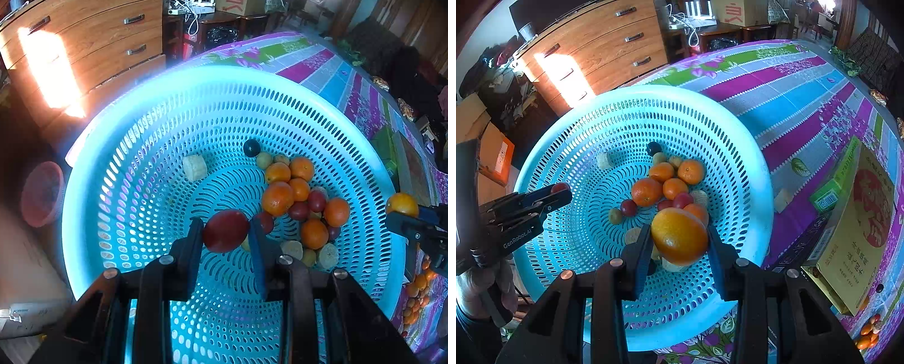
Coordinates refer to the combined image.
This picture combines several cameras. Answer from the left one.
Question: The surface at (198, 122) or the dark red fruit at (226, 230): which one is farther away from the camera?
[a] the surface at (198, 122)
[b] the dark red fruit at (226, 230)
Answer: [a] the surface at (198, 122)

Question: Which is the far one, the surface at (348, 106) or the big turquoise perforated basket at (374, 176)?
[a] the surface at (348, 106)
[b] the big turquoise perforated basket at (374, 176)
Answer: [a] the surface at (348, 106)

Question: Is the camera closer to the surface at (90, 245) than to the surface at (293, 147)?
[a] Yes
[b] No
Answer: [a] Yes

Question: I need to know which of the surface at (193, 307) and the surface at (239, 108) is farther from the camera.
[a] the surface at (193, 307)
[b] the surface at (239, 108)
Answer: [b] the surface at (239, 108)

